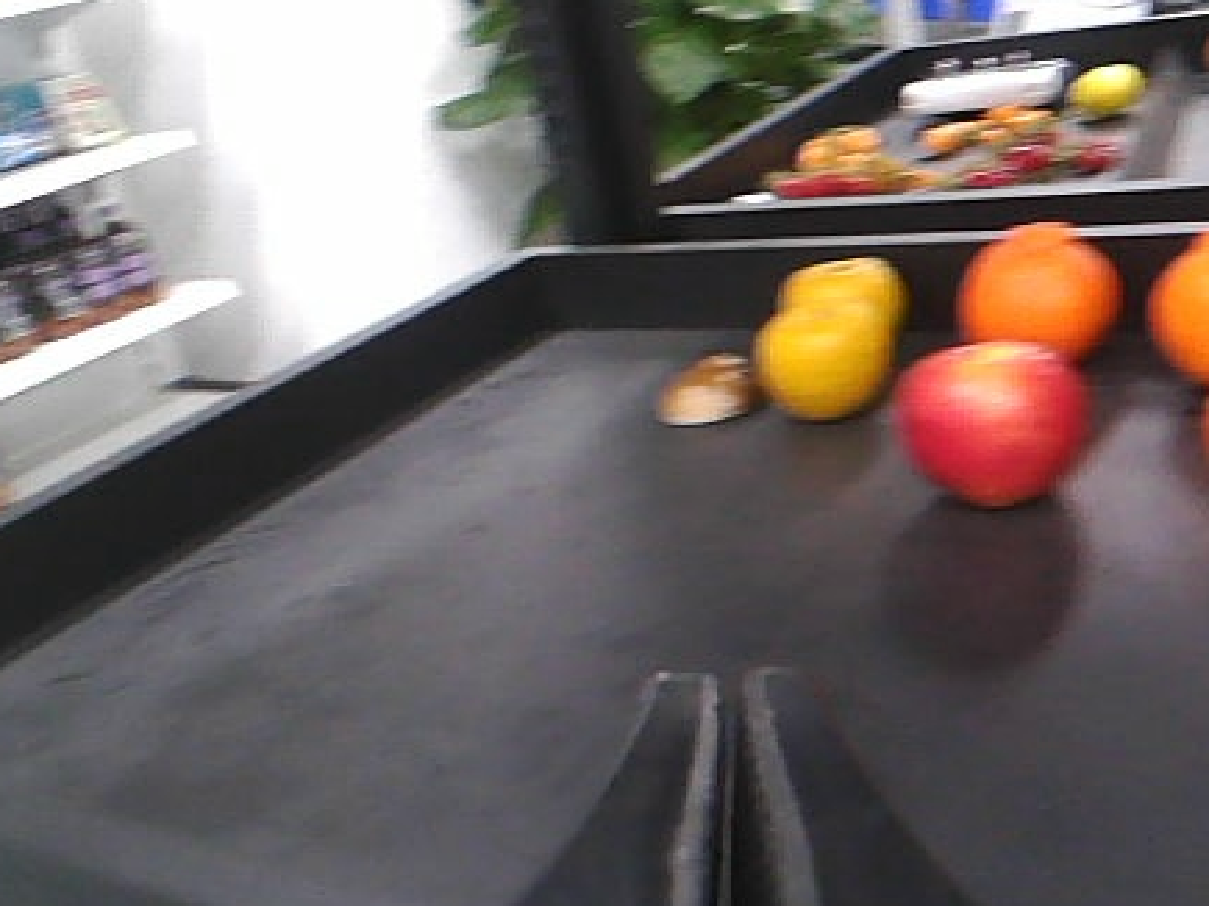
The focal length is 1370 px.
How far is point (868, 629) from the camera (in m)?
0.66
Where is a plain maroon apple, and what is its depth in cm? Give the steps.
Position in the image: (993, 412)
Opposite edges: (899, 425), (1088, 425)
Size in pixels = 1088 − 899 = 189 px
Physical size ≈ 10.0 cm
Depth = focal length × physical size ÷ size in pixels = 1370 × 10.0 ÷ 189 = 72.5 cm
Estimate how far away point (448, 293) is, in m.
1.11
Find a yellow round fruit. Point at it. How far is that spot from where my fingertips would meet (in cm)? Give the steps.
Where the fingertips would meet: pixel (720, 778), depth ≈ 12.0 cm
Yellow round fruit: pixel (821, 351), depth ≈ 88.0 cm
Ahead = object depth − fingertip depth = 88.0 − 12.0 = 76.0 cm
Right of the fingertips ≈ 6.5 cm
Down from the fingertips ≈ -8.4 cm
Total distance = √(ahead² + right² + down²) = √(76.0² + 6.5² + (-8.4)²) = 76.7 cm
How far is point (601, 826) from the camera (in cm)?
9.1
